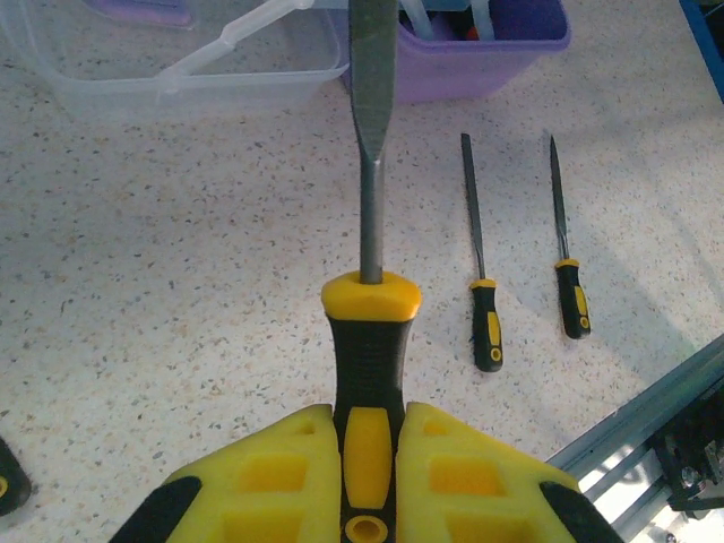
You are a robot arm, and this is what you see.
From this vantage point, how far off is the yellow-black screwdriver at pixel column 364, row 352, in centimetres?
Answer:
The yellow-black screwdriver at pixel column 364, row 352 sits about 7.3 centimetres away.
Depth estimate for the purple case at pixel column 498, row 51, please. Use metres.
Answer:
The depth is 0.265 metres.
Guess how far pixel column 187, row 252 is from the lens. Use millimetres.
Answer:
The camera is 231 millimetres from pixel column 187, row 252.
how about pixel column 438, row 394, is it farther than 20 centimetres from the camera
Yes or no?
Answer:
yes
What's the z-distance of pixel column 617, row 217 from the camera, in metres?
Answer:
I'd estimate 0.389 metres.
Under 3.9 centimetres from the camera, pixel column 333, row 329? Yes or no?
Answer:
no
